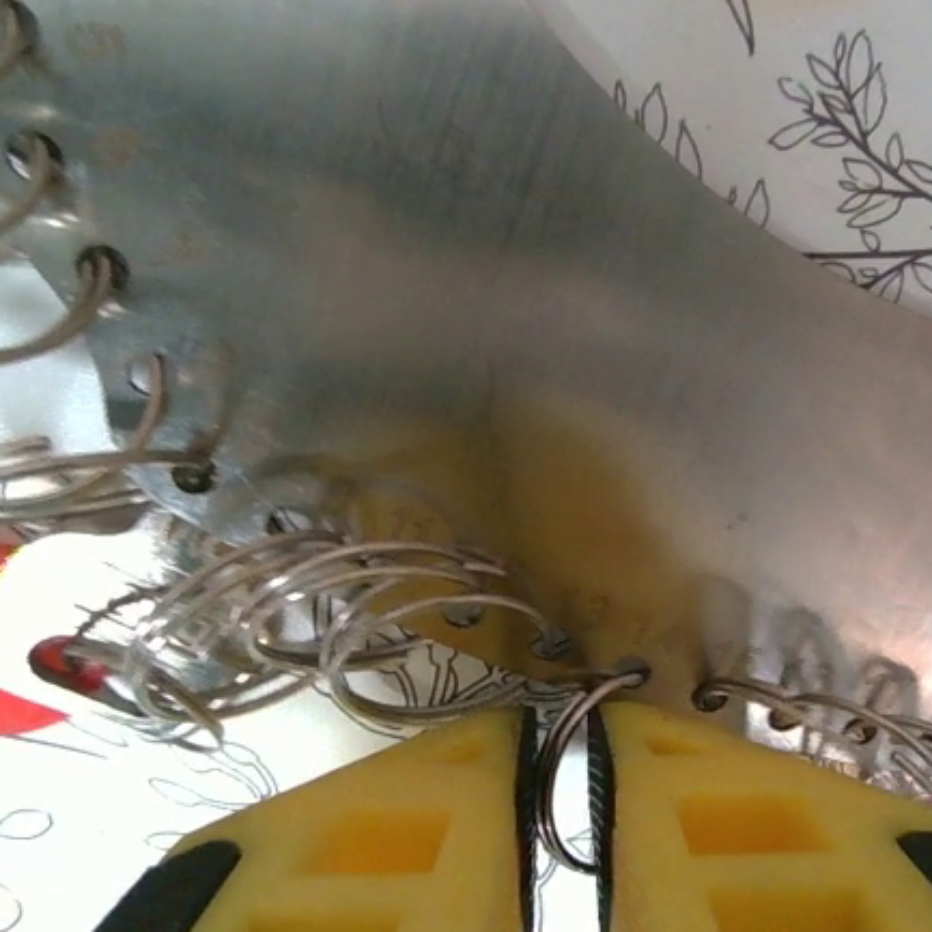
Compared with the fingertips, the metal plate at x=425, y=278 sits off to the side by 1.3 cm to the left.
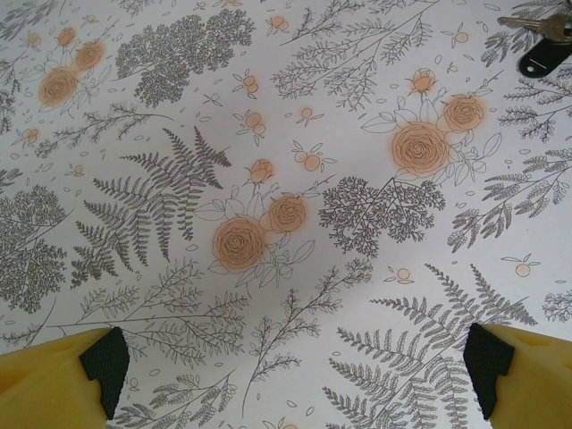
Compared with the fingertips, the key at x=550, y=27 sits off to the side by 19.1 cm to the right.
